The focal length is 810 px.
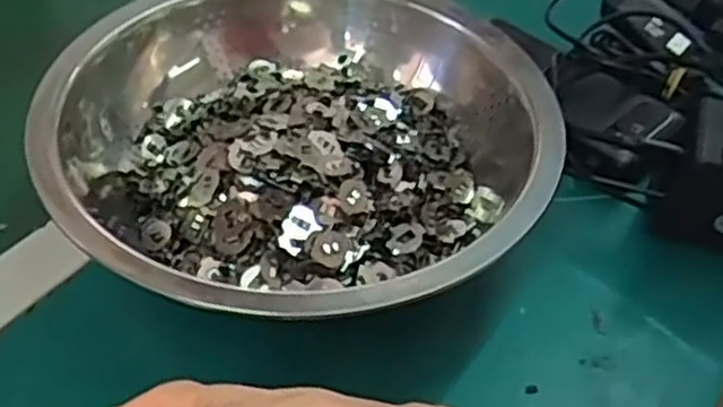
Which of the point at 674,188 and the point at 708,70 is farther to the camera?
the point at 708,70

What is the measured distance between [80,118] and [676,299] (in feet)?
1.113

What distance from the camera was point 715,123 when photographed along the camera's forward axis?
0.415 metres

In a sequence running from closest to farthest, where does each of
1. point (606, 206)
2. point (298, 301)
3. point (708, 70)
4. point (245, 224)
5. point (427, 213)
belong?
1. point (298, 301)
2. point (245, 224)
3. point (427, 213)
4. point (606, 206)
5. point (708, 70)

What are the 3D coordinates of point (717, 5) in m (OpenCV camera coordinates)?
(0.250, -0.139, 0.575)

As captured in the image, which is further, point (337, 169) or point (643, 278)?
point (643, 278)

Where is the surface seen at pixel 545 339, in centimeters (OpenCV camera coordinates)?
(9.3, 6.9, 40.9)

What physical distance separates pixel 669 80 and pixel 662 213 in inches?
5.00

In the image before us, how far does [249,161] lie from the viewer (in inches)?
15.64

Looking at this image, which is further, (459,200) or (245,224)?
(459,200)

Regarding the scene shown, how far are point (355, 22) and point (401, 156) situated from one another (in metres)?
0.120

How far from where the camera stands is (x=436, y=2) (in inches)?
19.29

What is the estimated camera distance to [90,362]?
0.388 metres

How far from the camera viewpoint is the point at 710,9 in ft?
1.879

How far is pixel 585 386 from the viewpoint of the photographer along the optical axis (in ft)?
1.285

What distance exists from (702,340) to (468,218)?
13.3cm

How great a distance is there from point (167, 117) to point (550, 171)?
22.8 cm

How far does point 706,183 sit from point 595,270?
0.073m

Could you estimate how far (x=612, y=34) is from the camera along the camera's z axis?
0.559 metres

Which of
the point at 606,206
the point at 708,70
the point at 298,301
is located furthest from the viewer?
the point at 708,70

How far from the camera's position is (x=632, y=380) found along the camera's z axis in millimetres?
394

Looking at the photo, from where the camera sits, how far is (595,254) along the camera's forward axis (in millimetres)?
455

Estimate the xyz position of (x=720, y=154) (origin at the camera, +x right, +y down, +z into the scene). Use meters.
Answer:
(0.177, -0.024, 0.404)
